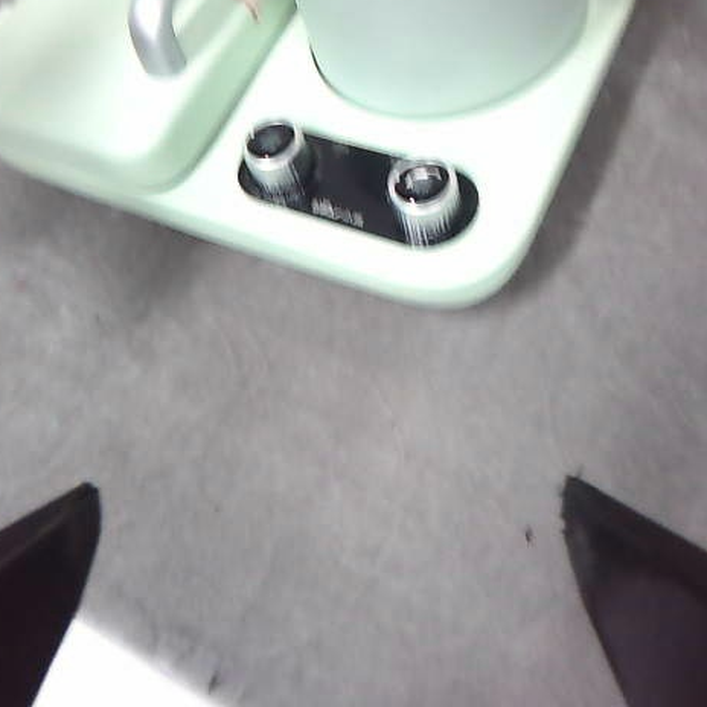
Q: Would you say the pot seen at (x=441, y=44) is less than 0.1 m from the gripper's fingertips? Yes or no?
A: No
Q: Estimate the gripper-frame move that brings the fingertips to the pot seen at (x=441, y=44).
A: Right 0.050 m, up 0.083 m, forward 0.240 m
